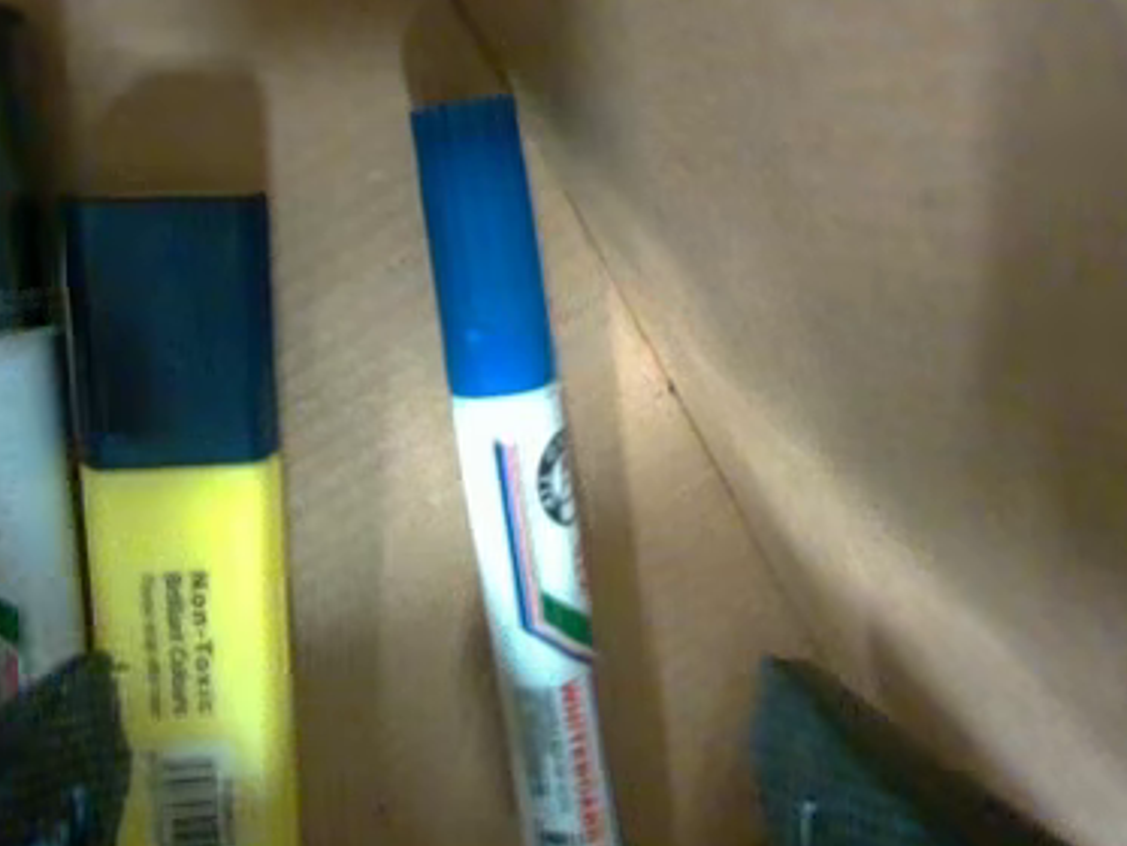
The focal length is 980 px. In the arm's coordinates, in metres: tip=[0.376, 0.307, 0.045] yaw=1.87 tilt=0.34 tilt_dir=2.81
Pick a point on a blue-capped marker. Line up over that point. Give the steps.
Blue-capped marker: at (509, 427)
Going straight down, the gripper lands at: (375, 533)
Error right in the image ≈ 0.016 m
Error up in the image ≈ 0.018 m
Image right, in the arm's axes = (cos(yaw), sin(yaw)) = (cos(1.87), sin(1.87)) = (-0.295, 0.956)
Image up, in the arm's axes = (-sin(yaw), cos(yaw)) = (-0.956, -0.295)
Move = error right × image right + error up × image up = 0.016 × (-0.295, 0.956) + 0.018 × (-0.956, -0.295) = (-0.022, 0.010) m
New position = tip + move = (0.376, 0.307) + (-0.022, 0.010) = (0.354, 0.317) m
Length of the move = √((-0.022)² + 0.010²) = 0.024 m
Already lined up (within 0.02 m)? 0.024 ≥ 0.02, so no
